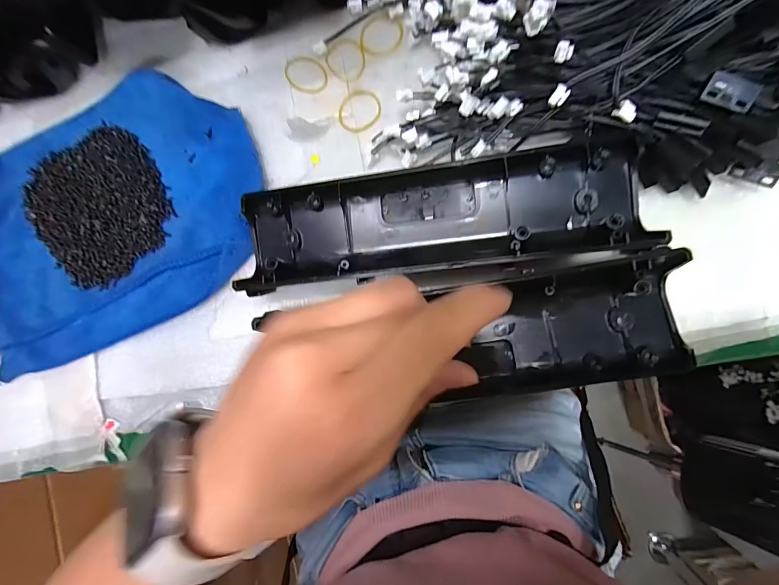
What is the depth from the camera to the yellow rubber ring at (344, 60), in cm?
27.1
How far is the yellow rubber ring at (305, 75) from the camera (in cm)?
27.5
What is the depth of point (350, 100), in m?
0.265
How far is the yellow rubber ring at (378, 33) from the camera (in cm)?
26.8
